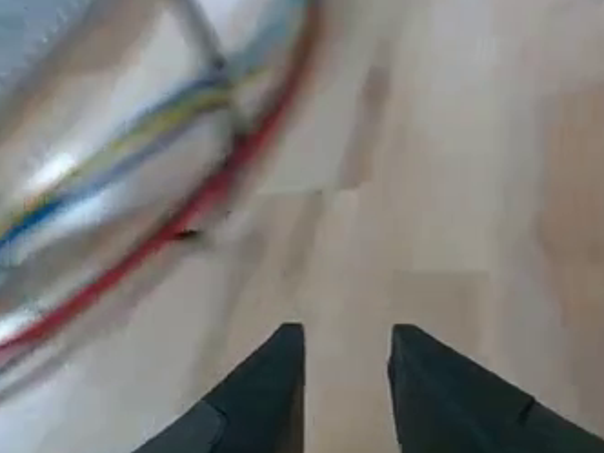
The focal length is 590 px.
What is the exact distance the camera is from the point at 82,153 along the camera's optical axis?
0.29 m

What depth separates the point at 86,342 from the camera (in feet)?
0.65

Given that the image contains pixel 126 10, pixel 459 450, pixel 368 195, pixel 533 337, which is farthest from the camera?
pixel 126 10

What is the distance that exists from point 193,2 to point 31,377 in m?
0.26

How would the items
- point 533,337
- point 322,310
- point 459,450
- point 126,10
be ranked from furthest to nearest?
point 126,10
point 322,310
point 533,337
point 459,450

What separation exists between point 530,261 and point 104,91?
0.24 metres

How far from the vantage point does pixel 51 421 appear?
18.0 cm

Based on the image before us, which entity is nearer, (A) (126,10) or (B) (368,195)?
(B) (368,195)

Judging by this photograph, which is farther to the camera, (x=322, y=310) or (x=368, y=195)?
(x=368, y=195)

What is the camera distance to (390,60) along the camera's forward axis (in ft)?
0.87

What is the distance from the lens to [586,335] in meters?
0.15

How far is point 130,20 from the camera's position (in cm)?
38.2

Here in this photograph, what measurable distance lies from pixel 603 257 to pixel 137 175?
0.19 meters

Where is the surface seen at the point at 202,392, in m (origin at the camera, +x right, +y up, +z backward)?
(-0.030, -0.049, -0.173)

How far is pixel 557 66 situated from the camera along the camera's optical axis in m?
0.23

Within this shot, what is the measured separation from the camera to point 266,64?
0.29m

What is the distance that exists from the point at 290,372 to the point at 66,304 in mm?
157

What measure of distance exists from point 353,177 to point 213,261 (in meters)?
0.06

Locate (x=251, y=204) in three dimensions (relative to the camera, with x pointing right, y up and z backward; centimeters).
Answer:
(-1.9, 0.8, -22.5)

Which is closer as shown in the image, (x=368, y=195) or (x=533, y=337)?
(x=533, y=337)

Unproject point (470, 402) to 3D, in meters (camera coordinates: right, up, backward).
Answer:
(0.021, -0.022, -0.073)

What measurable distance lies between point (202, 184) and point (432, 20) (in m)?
0.13

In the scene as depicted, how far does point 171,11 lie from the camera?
37.2 centimetres
